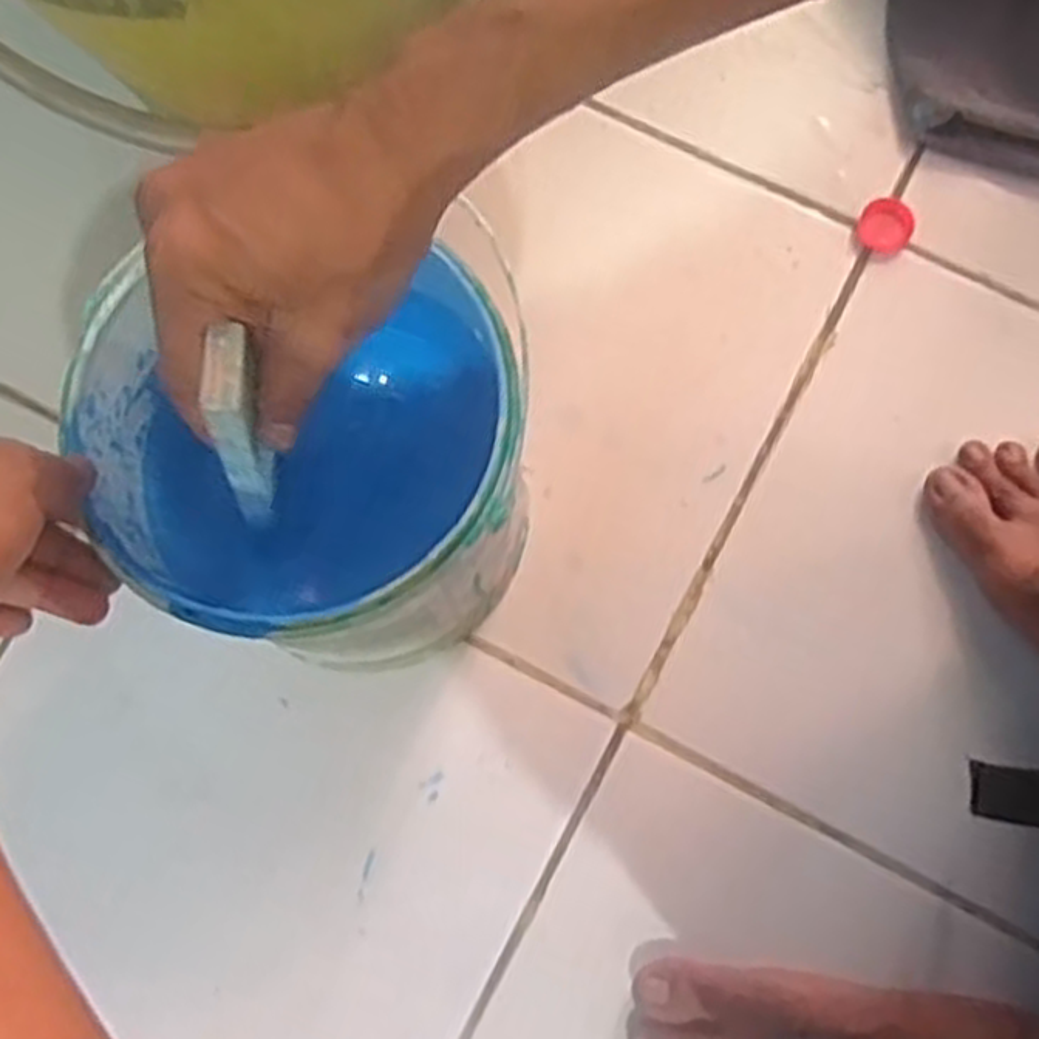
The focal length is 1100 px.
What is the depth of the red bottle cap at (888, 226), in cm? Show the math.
Endpoints: (855, 226), (914, 226)
Physical span ≈ 3.4 cm
Span in the image = 914 − 855 = 59 px
Depth = focal length × physical span ÷ span in the image = 1100 × 3.4 ÷ 59 = 63.4 cm
